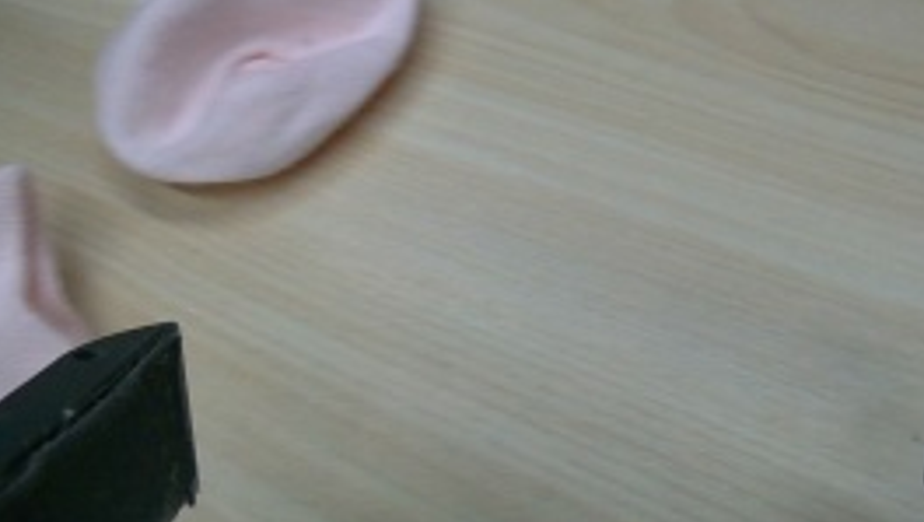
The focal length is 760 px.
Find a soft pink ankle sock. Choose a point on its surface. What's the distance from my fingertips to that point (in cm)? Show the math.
Where the fingertips would meet: at (548, 345), depth ≈ 11.2 cm
Soft pink ankle sock: at (260, 43), depth ≈ 17.4 cm
Ahead = object depth - fingertip depth = 17.4 - 11.2 = 6.2 cm
Right of the fingertips ≈ -6.1 cm
Down from the fingertips ≈ -6.5 cm
Straight-line distance = √(ahead² + right² + down²) = √(6.2² + (-6.1)² + (-6.5)²) = 10.9 cm
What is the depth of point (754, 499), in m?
0.114
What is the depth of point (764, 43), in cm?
15.7
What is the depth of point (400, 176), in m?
0.157
